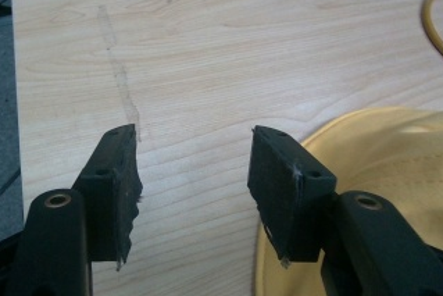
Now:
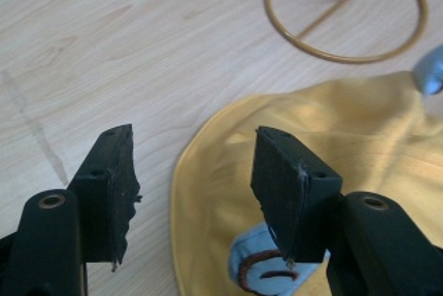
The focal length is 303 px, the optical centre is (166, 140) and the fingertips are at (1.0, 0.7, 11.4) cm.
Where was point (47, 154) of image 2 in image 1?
[124, 102]
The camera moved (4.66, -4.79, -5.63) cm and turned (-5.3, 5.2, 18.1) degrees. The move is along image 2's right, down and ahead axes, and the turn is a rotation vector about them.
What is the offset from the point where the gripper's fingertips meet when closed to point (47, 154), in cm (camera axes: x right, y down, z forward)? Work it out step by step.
Match in image 1: (124, 102)
Lens distortion: small
Corrected for the turn = (124, 102) rotated by (5.3, -5.2, -18.1) degrees = (81, 93)
Shift in y = 93 - 154 = -61 px
Pixels from centre = 93 - 140 = -47 px
Depth = (focal length * move down - pixels from centre * move ahead) / shift = (303 * (-4.79) - (-47) * (-5.63)) / (-61) = (-1451.37 - 264.61) / (-61) = -1715.98 / (-61) = 28.1 cm
Right of the camera = (x - centre x) * depth / focal length = (47 - 166) * 28.1 / 303 = -11.0 cm
Down from the camera = (y - centre y) * depth / focal length = (154 - 140) * 28.1 / 303 = 1.3 cm
From the fingertips = (right, down, depth) - fingertips = (-11.0, 1.3, 28.1) - (1.0, 0.7, 11.4) = (-12.0, 0.6, 16.7) cm
Between the fingers? no
